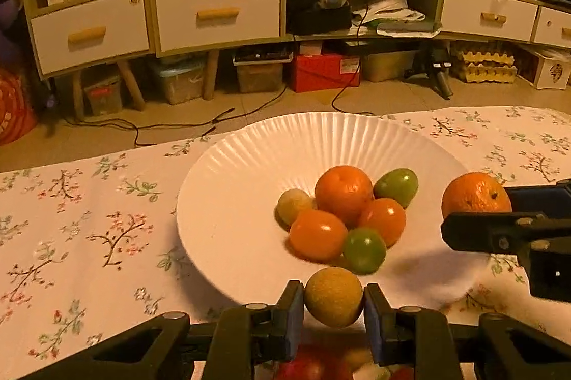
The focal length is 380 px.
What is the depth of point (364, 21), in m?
1.082
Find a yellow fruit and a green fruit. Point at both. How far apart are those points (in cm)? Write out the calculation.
Yellow fruit: pixel (334, 293), depth: about 14.0 cm
Green fruit: pixel (399, 185), depth: about 26.1 cm
Gap across the image: about 6.5 cm
Depth gap = 26.1 - 14.0 = 12.1 cm
Total distance = sqrt(gap across the image^2 + depth gap^2) = sqrt(6.5^2 + 12.1^2) = 13.7 cm
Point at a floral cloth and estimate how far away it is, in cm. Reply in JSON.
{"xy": [54, 259], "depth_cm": 22.8}
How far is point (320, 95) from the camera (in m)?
1.160
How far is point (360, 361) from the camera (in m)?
0.187
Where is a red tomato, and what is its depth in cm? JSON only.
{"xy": [317, 371], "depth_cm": 16.6}
